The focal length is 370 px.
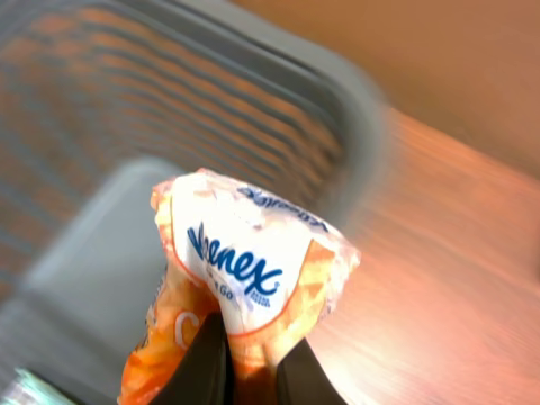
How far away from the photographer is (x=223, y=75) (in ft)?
0.923

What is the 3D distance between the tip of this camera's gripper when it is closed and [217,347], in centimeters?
2.2

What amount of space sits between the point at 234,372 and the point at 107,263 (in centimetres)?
39.1

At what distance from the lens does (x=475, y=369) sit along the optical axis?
43.5 cm

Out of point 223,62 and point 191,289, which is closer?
point 191,289

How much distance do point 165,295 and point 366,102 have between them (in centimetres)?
17.0

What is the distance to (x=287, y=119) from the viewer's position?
0.277 metres

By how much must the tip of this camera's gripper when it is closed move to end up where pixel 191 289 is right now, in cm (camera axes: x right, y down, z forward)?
(-1.3, -1.2, -0.4)

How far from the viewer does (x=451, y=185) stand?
52.6 centimetres

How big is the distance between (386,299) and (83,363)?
35.6cm

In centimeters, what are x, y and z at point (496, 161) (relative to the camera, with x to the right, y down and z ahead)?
(32.8, -6.0, 54.6)

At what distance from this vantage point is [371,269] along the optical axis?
1.545ft

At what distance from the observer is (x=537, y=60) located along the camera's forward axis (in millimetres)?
428

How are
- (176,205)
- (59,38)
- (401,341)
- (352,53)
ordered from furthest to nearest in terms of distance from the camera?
(352,53) > (401,341) > (59,38) > (176,205)

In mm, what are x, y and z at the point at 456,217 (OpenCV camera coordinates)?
(251, 21, 507)

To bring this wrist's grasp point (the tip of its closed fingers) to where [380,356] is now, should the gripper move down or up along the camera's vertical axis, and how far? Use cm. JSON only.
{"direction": "down", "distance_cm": 14.5}

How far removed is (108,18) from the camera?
303 millimetres

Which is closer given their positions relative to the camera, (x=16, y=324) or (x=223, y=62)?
(x=223, y=62)

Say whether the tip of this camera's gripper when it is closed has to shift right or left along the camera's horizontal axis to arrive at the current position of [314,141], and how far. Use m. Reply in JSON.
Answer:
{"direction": "right", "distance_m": 0.038}

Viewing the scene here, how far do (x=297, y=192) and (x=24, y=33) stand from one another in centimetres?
25.6

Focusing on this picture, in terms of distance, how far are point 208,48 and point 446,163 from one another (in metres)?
0.406

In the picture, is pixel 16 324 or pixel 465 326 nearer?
pixel 16 324

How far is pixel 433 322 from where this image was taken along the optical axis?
45.2 cm

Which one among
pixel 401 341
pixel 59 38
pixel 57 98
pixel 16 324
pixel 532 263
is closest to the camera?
pixel 59 38

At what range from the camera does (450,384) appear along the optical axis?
42.7cm

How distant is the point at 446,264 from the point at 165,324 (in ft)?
1.520

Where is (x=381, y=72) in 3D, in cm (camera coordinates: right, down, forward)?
(16.8, -19.6, 56.2)
